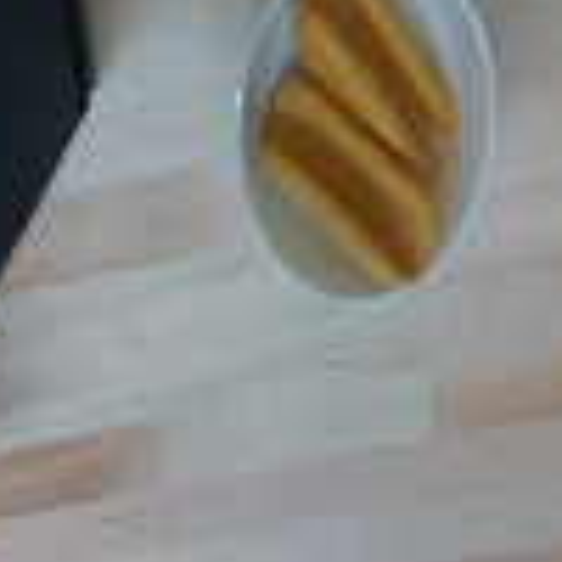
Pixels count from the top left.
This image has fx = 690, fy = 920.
- Has point [19, 390] got more than 80 centimetres of space between it and the camera?
- nope
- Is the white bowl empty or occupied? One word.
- Occupied
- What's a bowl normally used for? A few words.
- holding food or small items
- is the bowl at [373, 109] closer than 10 centimetres to the camera
- nope
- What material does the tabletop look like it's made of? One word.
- Wood
- What's the depth of point [491, 25] in this frame? Round it. Write numbers in words.
- thirty-three centimetres
